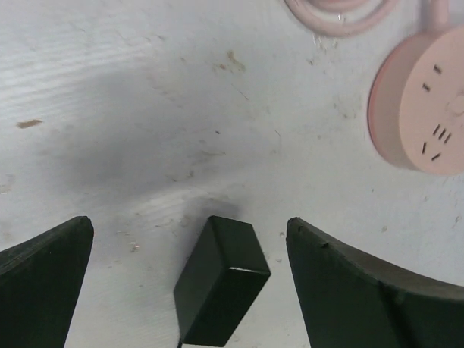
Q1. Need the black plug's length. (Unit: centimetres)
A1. 8.2cm end to end.

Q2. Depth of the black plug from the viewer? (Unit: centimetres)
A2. The black plug sits about 18.1cm away.

